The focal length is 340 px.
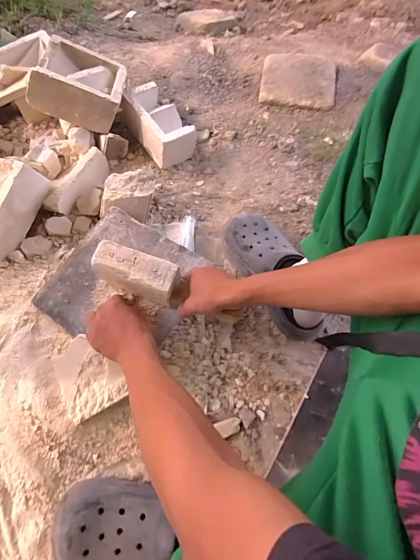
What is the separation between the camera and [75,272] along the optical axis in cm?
61.7

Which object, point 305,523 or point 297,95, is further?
point 297,95

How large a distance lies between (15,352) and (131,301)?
0.20 metres

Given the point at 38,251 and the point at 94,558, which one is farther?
the point at 38,251

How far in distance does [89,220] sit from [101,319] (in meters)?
0.30

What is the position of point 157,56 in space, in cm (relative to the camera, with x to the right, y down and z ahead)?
(-16.6, -70.3, 91.9)

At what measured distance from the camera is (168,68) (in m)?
0.90

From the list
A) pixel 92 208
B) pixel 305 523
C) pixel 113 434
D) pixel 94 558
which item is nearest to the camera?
pixel 305 523

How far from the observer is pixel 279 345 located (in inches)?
27.49

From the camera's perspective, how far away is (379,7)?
112.5cm

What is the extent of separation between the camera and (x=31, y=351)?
22.28 inches

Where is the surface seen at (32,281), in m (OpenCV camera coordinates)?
(-0.347, -0.003, 0.628)

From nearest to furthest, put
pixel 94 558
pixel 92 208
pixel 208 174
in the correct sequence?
pixel 94 558, pixel 92 208, pixel 208 174

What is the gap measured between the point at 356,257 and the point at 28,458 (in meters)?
0.53

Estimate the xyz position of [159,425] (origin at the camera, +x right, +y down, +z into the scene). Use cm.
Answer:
(-4.5, 11.2, 29.9)

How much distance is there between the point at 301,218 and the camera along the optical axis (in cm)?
77.8

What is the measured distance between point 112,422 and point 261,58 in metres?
1.02

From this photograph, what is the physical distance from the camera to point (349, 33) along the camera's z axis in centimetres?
105.6

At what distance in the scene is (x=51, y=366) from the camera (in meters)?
0.56

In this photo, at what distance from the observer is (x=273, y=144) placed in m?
0.85

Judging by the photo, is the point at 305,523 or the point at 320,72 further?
the point at 320,72

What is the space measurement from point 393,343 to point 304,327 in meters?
0.25
